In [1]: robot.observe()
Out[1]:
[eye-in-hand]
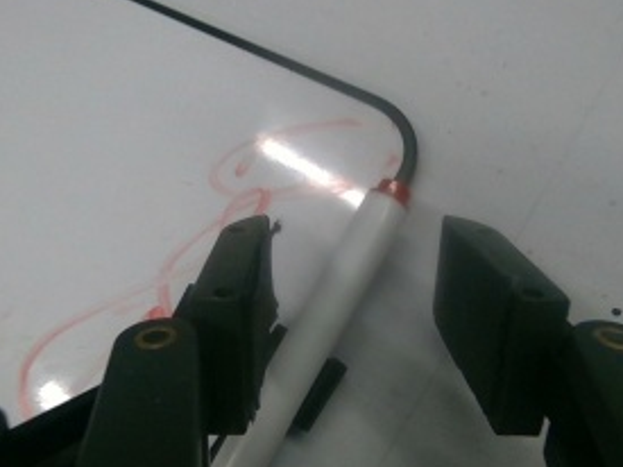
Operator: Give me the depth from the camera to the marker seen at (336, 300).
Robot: 4.5 inches
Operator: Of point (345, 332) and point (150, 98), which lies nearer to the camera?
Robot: point (345, 332)
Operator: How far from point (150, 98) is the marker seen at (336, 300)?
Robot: 3.5 inches
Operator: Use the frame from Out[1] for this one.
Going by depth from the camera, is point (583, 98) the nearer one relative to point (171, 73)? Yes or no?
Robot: yes
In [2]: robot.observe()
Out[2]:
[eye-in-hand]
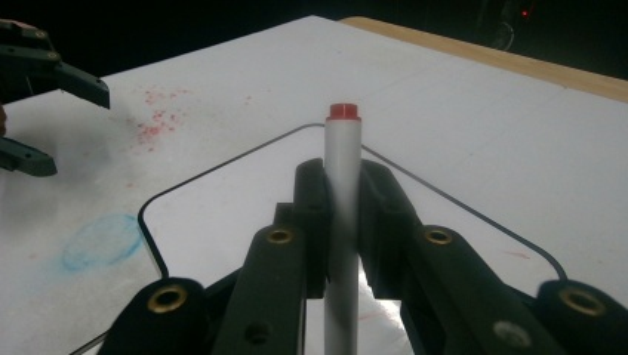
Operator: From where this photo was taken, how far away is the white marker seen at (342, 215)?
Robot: 3.6 inches
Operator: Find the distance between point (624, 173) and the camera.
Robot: 8.4 inches
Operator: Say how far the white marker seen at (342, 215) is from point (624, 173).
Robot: 9.2 inches
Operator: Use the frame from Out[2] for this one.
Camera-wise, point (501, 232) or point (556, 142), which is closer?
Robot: point (501, 232)
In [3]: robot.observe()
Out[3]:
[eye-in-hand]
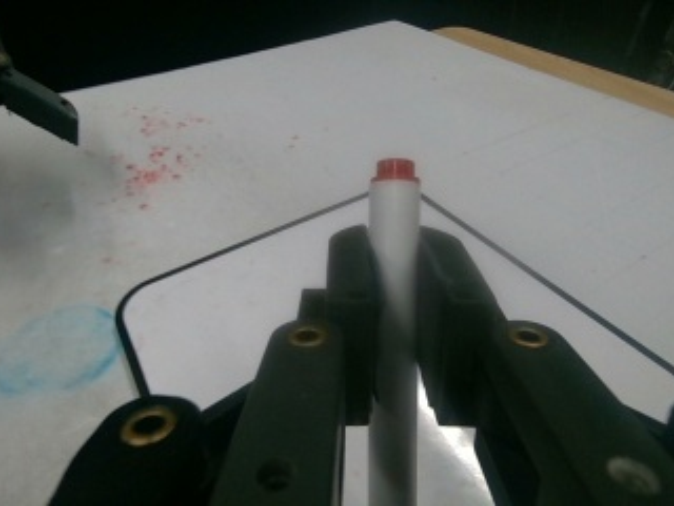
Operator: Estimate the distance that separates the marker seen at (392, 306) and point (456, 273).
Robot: 0.6 inches
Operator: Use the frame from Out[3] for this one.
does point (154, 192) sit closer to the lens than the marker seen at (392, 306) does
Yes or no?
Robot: no
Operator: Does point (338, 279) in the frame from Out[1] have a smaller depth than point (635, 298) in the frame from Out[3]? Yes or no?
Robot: yes
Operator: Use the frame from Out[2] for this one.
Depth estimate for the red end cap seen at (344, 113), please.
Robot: 3.6 inches
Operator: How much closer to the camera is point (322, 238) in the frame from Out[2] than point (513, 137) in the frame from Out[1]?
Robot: 2.2 inches
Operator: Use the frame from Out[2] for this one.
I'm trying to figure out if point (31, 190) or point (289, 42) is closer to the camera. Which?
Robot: point (31, 190)
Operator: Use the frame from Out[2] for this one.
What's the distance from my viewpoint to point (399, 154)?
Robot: 9.7 inches
